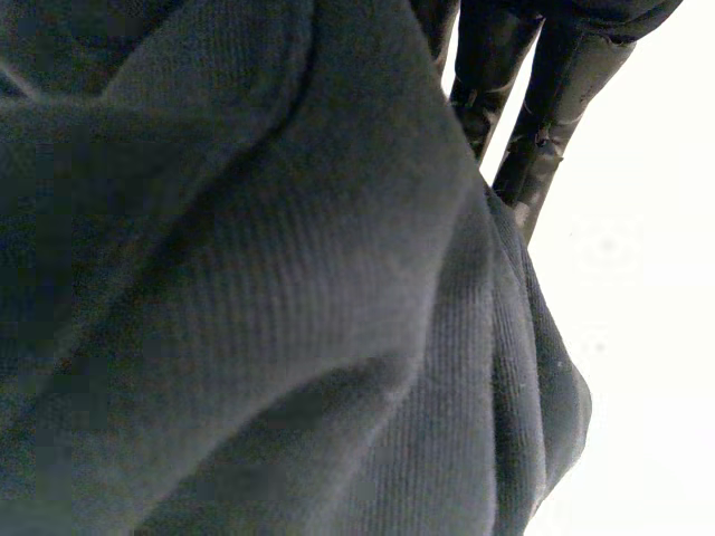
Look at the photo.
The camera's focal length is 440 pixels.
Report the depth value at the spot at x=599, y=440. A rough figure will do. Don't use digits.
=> forty-nine centimetres
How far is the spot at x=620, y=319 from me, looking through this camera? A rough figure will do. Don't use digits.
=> forty-nine centimetres
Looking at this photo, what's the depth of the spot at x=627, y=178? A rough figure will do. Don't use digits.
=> fifty centimetres
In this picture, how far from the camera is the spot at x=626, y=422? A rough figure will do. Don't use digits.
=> forty-eight centimetres
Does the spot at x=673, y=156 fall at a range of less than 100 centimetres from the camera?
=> yes
